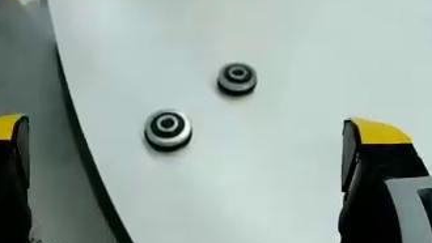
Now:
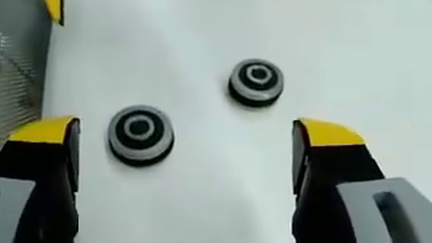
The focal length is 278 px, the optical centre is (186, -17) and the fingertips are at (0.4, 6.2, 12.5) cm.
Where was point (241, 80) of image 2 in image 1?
[226, 78]
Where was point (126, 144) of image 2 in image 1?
[159, 135]
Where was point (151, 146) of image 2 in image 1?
[177, 135]
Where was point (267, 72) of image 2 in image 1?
[244, 70]
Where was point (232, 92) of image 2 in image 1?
[220, 86]
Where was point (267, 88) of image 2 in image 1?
[245, 81]
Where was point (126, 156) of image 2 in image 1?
[159, 144]
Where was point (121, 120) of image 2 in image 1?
[153, 121]
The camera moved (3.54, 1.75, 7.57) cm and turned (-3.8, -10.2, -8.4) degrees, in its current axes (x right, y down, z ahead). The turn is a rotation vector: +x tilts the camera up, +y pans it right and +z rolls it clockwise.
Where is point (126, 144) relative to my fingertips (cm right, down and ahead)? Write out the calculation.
Same point in image 1: (159, 135)
Lens distortion: significant, but it mostly cancels in the depth
Without the rotation = (159, 135) rotated by (3.8, 10.2, 8.4) degrees = (189, 109)
Disparity in x = 189 − 126 = 63 px
Pixels from centre = 189 − 186 = 3 px
Depth = (focal length × move right − pixels from centre × move ahead) / disparity = (278 × 3.54 − 3 × 7.57) / 63 = (984.12 − 22.71) / 63 = 961.41 / 63 = 15.3 cm
Right of the camera ≈ -3.8 cm
Down from the camera ≈ 10.3 cm
From the fingertips = (right, down, depth) − fingertips = (-3.8, 10.3, 15.3) − (0.4, 6.2, 12.5) = (-4.2, 4.1, 2.8) cm
Between the fingers? no
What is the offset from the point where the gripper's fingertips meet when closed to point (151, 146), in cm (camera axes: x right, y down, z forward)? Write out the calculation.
Same point in image 1: (177, 135)
Lens distortion: significant, but it mostly cancels in the depth
Without the rotation = (177, 135) rotated by (3.8, 10.2, 8.4) degrees = (206, 113)
Disparity in x = 206 − 151 = 55 px
Pixels from centre = 206 − 186 = 20 px
Depth = (focal length × move right − pixels from centre × move ahead) / disparity = (278 × 3.54 − 20 × 7.57) / 55 = (984.12 − 151.4) / 55 = 832.72 / 55 = 15.1 cm
Right of the camera ≈ -2.2 cm
Down from the camera ≈ 10.2 cm
From the fingertips = (right, down, depth) − fingertips = (-2.2, 10.2, 15.1) − (0.4, 6.2, 12.5) = (-2.6, 4.0, 2.6) cm
Between the fingers? no
